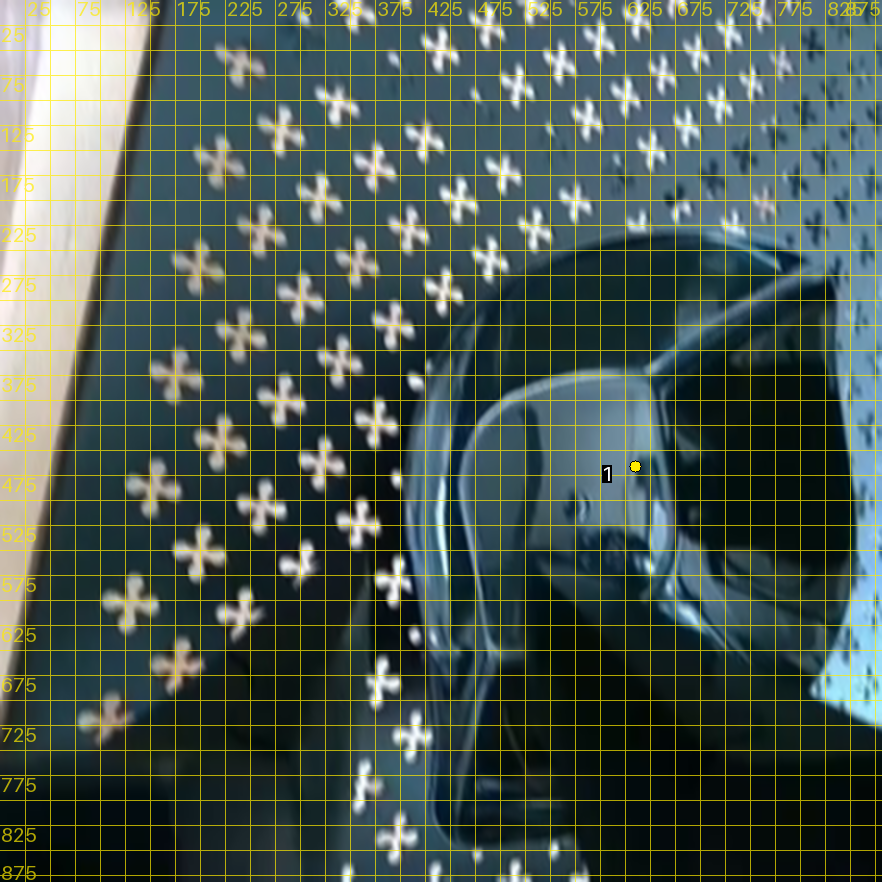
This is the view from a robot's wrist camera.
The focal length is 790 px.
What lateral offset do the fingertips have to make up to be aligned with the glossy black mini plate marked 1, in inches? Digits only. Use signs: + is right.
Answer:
1.2
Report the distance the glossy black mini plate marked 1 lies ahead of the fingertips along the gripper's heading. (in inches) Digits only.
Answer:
0.7
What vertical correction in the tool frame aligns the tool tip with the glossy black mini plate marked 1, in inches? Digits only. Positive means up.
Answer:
0.3
